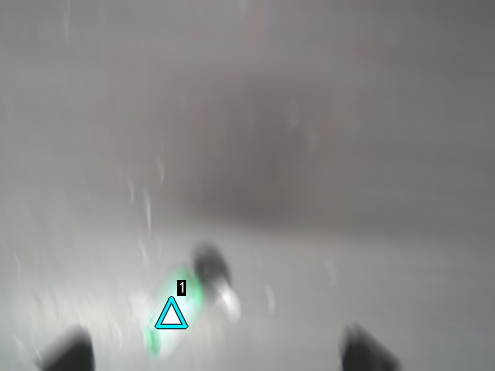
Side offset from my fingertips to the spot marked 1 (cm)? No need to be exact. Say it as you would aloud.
Three centimetres left
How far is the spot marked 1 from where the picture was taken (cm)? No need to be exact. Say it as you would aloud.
Sixteen centimetres
